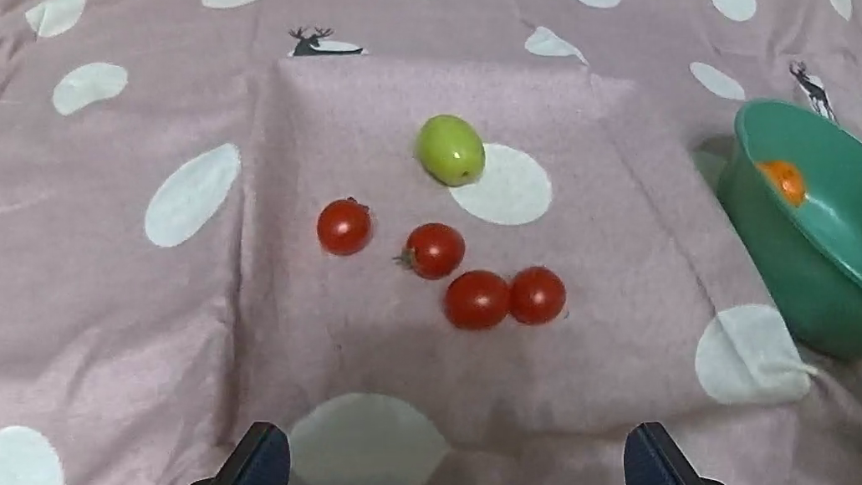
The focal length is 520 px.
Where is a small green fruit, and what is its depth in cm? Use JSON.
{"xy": [451, 150], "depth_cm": 28.9}
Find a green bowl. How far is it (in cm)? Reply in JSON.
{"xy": [837, 293], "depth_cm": 22.4}
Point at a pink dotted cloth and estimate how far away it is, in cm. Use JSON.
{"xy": [94, 282], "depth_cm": 22.4}
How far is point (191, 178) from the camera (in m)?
0.261
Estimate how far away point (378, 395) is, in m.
0.223
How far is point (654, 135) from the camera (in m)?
0.333
